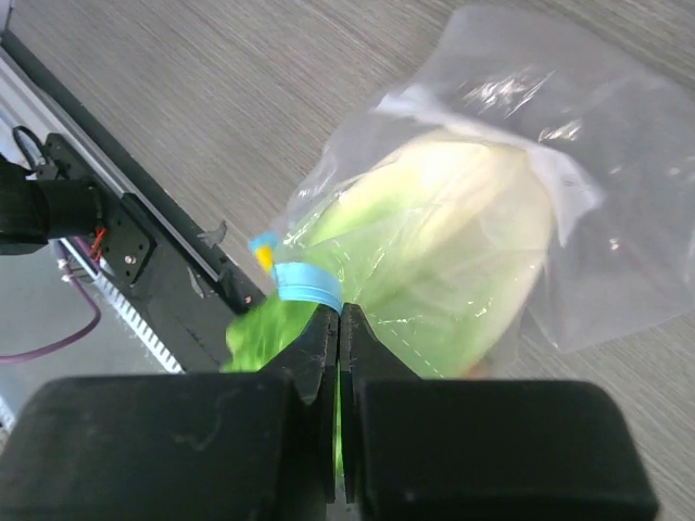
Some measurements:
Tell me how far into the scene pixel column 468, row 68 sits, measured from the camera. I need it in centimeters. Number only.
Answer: 28.7
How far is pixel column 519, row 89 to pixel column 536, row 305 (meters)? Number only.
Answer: 0.143
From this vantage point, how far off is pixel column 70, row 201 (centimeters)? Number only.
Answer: 43.3
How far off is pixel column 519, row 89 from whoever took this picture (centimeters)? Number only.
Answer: 27.6
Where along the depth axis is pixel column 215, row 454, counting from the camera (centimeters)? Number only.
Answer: 3.0
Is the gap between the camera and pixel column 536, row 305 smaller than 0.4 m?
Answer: Yes
